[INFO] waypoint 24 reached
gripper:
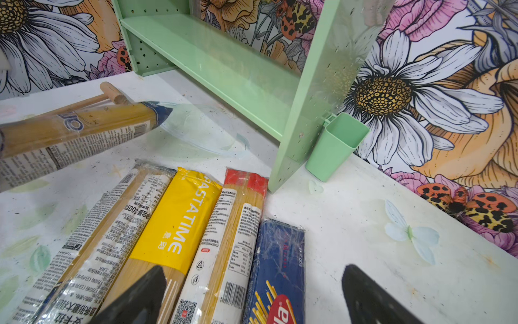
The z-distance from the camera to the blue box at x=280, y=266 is 23 cm.
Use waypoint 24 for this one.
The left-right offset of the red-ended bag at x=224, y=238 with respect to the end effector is 4 cm left.
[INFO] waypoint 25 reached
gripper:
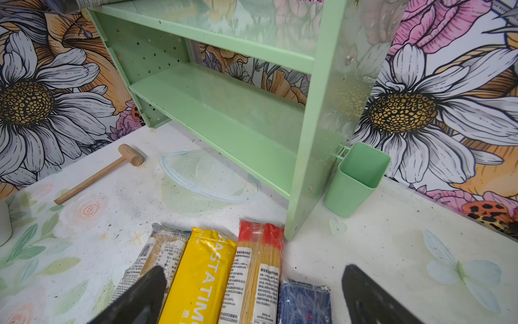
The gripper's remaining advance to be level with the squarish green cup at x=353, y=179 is 18 cm.
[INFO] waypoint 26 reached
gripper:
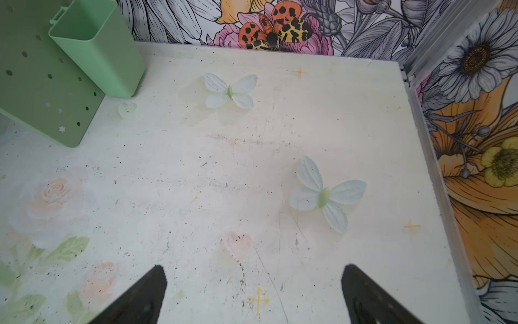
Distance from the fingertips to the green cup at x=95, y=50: 33 cm.
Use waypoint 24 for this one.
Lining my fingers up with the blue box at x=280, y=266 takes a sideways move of 4 cm right.
